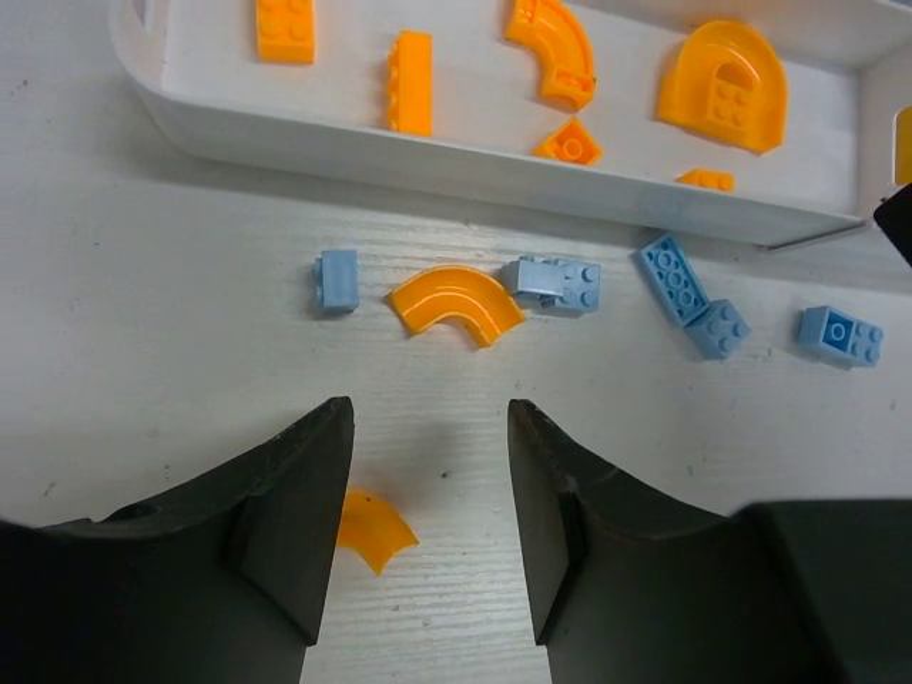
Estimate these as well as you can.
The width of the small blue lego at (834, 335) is 0.7 inches.
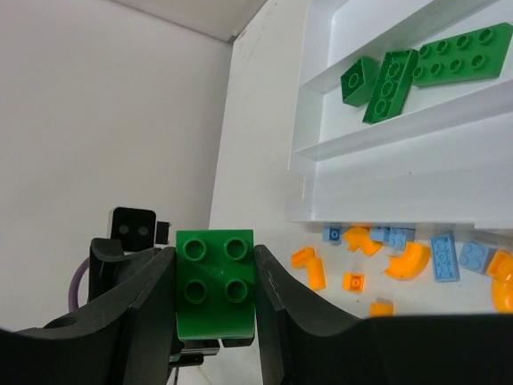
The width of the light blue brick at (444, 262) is 0.6 inches.
